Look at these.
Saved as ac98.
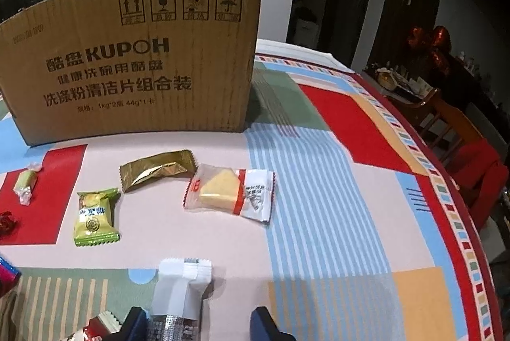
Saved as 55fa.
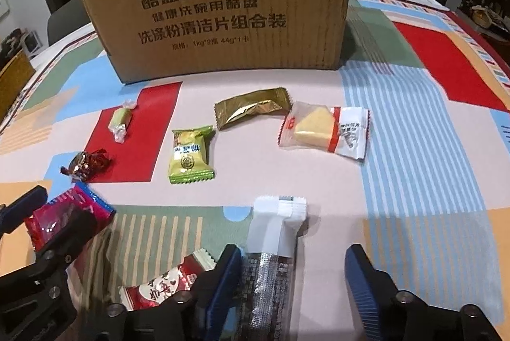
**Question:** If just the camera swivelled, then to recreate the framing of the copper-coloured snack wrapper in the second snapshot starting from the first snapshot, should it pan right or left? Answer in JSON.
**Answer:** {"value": "left"}

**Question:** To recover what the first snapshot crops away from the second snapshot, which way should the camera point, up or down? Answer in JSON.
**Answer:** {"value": "down"}

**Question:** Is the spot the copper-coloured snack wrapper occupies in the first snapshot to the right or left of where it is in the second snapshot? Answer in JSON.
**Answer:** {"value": "left"}

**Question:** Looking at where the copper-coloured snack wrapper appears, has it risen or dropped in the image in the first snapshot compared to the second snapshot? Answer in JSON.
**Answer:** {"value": "dropped"}

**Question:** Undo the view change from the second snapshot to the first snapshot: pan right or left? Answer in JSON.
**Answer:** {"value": "left"}

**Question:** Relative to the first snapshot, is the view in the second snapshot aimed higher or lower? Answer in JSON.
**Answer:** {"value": "lower"}

